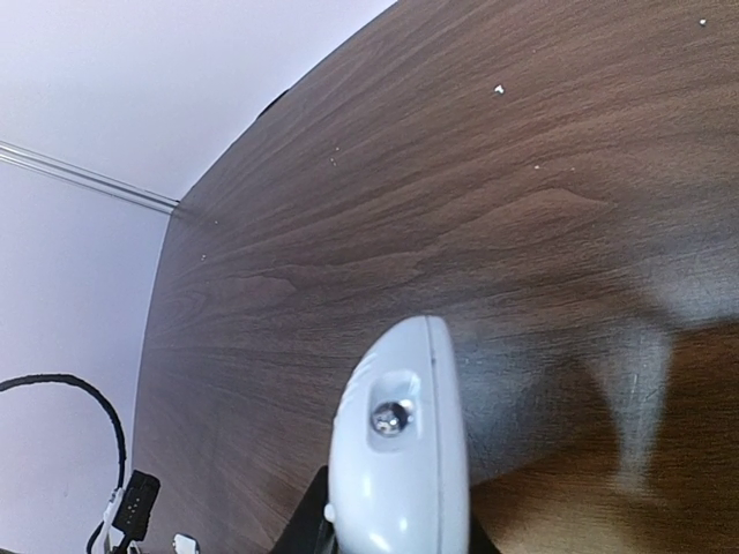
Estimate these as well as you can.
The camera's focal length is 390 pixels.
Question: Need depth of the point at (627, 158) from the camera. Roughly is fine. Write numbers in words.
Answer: five inches

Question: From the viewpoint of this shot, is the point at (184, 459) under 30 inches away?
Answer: yes

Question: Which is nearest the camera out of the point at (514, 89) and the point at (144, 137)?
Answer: the point at (514, 89)

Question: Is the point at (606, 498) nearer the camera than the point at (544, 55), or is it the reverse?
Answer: the point at (606, 498)

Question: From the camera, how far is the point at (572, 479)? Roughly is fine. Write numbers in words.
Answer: four inches

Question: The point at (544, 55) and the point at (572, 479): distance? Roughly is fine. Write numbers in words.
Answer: seven inches

